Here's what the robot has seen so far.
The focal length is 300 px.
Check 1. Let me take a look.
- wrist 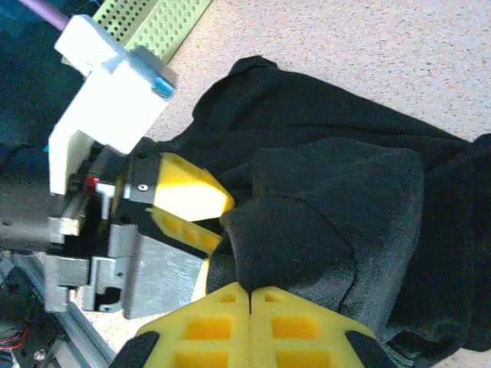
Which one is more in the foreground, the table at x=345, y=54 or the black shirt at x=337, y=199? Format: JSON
{"estimate": "black shirt"}
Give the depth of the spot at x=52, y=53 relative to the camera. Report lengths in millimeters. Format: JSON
{"estimate_mm": 631}
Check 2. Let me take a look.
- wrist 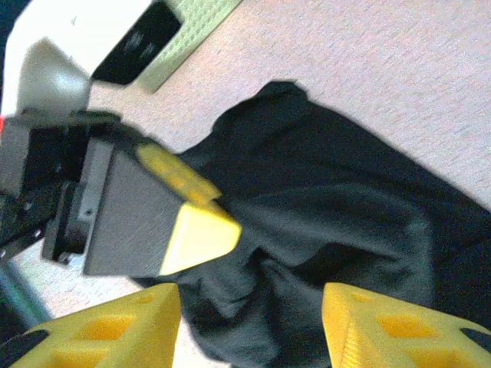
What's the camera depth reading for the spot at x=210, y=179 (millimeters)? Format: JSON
{"estimate_mm": 367}
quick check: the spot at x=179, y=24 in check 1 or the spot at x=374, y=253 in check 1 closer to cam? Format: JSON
{"estimate": "spot at x=374, y=253 in check 1"}
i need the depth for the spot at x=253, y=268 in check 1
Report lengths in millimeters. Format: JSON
{"estimate_mm": 92}
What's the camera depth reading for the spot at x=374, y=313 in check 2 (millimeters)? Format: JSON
{"estimate_mm": 71}
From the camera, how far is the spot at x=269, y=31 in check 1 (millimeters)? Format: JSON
{"estimate_mm": 465}
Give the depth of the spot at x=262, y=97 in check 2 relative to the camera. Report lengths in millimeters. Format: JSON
{"estimate_mm": 382}
